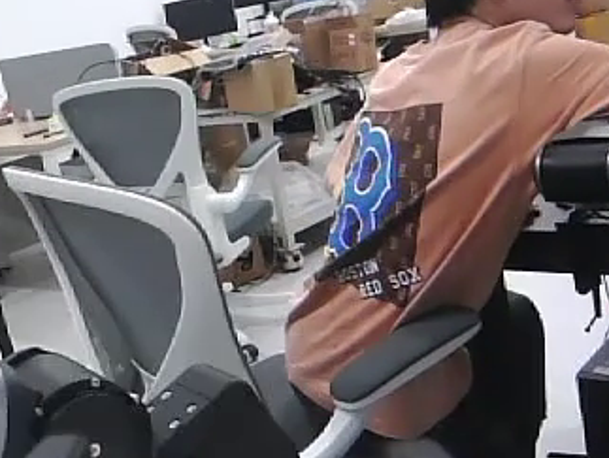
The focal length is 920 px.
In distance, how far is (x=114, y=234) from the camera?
4.033ft

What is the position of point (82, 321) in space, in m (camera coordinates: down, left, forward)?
(0.141, 0.341, 1.393)

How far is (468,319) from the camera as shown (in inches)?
52.70

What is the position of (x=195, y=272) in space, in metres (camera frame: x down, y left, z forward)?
(0.055, 0.139, 1.161)

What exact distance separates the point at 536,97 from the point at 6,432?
0.937 metres

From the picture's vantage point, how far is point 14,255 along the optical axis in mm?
4222

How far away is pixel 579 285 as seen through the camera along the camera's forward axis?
4.716ft

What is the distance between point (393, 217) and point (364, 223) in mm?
57

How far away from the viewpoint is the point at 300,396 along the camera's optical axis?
4.746ft

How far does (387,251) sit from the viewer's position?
4.342 feet

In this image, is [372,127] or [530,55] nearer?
[530,55]

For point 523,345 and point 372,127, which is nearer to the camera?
point 372,127

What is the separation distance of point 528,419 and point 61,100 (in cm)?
174.5

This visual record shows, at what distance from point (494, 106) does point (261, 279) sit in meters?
2.428

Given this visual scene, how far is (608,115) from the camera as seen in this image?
1.171 metres

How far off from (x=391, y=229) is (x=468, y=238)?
0.107 meters

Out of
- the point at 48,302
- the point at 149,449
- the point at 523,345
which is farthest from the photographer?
the point at 48,302

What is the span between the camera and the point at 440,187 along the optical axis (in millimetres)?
1252

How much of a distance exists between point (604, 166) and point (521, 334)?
1.904 feet

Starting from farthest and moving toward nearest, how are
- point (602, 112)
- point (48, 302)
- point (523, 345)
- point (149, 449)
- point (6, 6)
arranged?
point (6, 6)
point (48, 302)
point (523, 345)
point (602, 112)
point (149, 449)

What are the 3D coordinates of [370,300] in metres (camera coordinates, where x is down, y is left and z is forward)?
(0.105, -0.096, 1.358)

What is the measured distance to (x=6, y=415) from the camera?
0.386m

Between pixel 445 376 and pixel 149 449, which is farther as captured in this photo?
pixel 445 376
